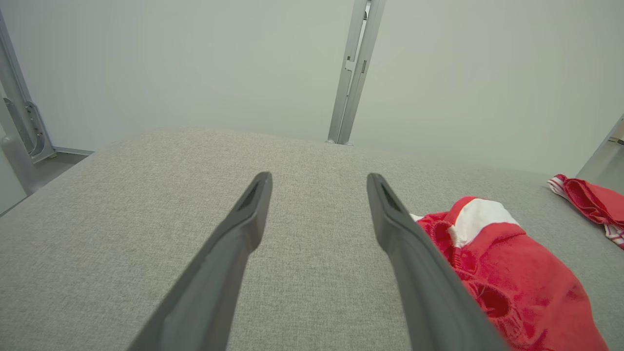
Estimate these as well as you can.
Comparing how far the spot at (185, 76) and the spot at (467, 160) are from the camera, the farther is the spot at (467, 160).
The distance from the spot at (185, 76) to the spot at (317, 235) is 672 mm.
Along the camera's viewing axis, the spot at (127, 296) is 179 mm out.
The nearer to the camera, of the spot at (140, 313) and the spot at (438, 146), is the spot at (140, 313).
